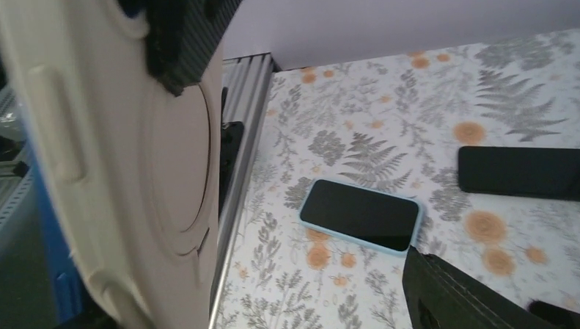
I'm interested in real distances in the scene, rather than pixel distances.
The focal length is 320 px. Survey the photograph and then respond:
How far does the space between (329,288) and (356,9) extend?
49.5 centimetres

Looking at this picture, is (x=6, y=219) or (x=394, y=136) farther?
(x=6, y=219)

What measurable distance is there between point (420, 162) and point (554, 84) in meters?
0.23

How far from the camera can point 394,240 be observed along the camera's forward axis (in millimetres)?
372

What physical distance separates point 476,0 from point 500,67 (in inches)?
5.53

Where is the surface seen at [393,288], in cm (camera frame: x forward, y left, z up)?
(35.3, -11.6, -13.9)

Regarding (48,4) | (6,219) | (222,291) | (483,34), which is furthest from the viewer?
(6,219)

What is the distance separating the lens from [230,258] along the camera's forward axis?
17.13 inches

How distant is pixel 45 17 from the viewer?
42 mm

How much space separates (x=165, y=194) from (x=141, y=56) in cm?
3.0

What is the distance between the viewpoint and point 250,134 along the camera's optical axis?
56.4cm

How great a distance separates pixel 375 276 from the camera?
36.6 centimetres

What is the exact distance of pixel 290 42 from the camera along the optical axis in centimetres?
66.6

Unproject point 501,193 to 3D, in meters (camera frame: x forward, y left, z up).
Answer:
(0.377, -0.256, -0.035)

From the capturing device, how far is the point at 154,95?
2.47 inches

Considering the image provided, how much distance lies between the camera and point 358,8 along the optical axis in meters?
0.59

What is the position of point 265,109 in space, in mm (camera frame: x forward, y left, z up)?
(595, 46, 103)

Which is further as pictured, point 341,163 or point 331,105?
point 331,105

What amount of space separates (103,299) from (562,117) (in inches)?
21.36

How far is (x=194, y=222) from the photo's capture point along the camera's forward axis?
9.3 centimetres

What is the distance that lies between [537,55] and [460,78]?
119mm

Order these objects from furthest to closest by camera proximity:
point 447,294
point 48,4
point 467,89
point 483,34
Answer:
point 483,34 → point 467,89 → point 447,294 → point 48,4

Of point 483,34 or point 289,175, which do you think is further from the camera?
point 483,34
